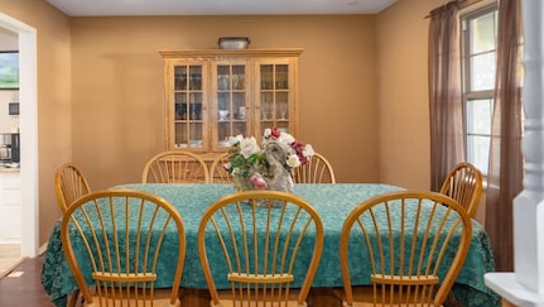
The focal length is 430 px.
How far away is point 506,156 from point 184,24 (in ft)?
11.1

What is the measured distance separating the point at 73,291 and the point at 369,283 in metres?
1.41

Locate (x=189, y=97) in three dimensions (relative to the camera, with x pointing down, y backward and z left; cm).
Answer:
(-58, -435, 86)

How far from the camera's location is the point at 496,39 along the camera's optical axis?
9.51 ft

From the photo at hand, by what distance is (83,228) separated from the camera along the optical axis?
196 centimetres

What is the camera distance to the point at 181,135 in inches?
172

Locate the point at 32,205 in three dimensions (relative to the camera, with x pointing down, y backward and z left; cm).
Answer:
(47, -371, 218)

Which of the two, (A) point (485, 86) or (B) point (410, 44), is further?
(B) point (410, 44)

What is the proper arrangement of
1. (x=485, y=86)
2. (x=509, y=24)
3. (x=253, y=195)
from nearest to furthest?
(x=253, y=195) < (x=509, y=24) < (x=485, y=86)

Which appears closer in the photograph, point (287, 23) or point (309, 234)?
point (309, 234)

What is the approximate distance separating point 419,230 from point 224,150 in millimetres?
2688

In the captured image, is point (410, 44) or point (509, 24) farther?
point (410, 44)

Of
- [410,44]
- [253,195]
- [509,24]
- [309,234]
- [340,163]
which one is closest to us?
[253,195]

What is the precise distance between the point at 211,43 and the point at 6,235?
2.94 metres

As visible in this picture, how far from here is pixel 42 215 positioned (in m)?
3.90

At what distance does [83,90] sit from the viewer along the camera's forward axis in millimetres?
4591

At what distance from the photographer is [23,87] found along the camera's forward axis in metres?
3.66

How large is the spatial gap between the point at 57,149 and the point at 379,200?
3.69m

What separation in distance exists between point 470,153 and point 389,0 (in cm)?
178

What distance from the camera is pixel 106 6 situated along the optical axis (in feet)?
13.8

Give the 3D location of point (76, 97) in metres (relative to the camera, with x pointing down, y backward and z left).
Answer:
(-0.62, -4.59, 2.20)

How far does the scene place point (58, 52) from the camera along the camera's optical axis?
426 centimetres

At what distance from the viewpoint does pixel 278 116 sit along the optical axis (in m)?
4.47
